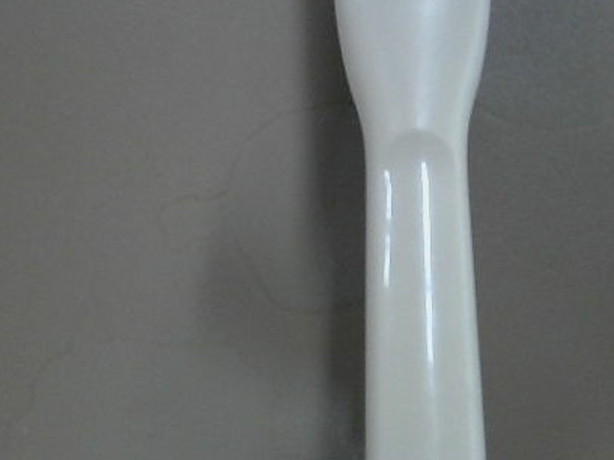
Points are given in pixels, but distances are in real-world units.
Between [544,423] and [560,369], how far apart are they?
0.71 inches

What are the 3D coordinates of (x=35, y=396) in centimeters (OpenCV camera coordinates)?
(-8.8, 5.4, 23.5)

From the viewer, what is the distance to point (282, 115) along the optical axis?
0.748ft

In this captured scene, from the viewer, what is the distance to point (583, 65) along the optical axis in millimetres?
218

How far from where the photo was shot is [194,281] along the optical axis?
230mm

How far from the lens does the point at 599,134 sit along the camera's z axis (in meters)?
0.22

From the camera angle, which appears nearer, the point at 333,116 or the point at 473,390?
the point at 473,390

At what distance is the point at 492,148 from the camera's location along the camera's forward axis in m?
0.22

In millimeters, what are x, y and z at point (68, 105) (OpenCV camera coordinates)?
(-78, -41, 236)

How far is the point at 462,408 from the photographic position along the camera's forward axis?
0.15 meters

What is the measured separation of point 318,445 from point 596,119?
5.44 inches

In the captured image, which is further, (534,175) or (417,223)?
(534,175)

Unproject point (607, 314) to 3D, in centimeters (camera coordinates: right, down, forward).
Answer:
(9.6, 2.7, 21.6)

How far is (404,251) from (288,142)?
8.3 cm

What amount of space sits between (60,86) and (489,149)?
142 millimetres

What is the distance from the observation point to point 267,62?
0.23 metres

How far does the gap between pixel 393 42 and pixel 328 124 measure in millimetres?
61

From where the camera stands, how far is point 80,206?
235 millimetres

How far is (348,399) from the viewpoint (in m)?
0.22

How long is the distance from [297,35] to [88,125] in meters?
0.07
